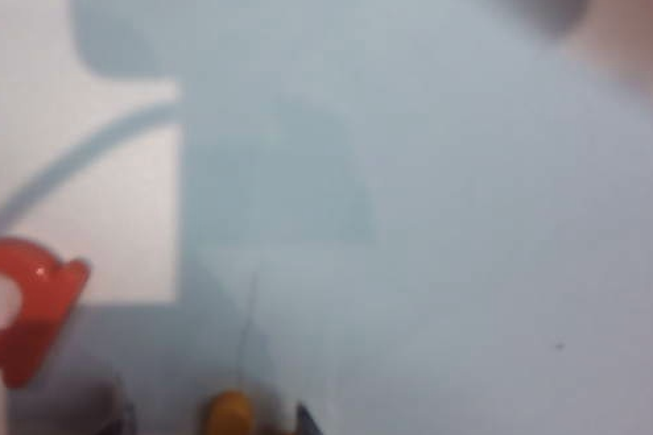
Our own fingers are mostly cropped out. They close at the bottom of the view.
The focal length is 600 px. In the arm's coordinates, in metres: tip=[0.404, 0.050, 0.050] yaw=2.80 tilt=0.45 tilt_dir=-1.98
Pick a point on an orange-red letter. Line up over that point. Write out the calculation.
Orange-red letter: pixel (3, 307)
Spot straight below the gripper: (217, 382)
Error right in the image ~ -0.038 m
Error up in the image ~ 0.014 m
Image right, in the arm's axes = (cos(yaw), sin(yaw)) = (cos(2.80), sin(2.80)) = (-0.942, 0.335)
Image up, in the arm's axes = (-sin(yaw), cos(yaw)) = (-0.335, -0.942)
Move = error right * image right + error up * image up = -0.038 * (-0.942, 0.335) + 0.014 * (-0.335, -0.942) = (0.031, -0.026) m
New position = tip + move = (0.404, 0.050) + (0.031, -0.026) = (0.435, 0.024) m
Length of the move = sqrt(0.031**2 + (-0.026)**2) = 0.040 m
Lined up before moving (within 0.02 m)? 0.040 >= 0.02, so no
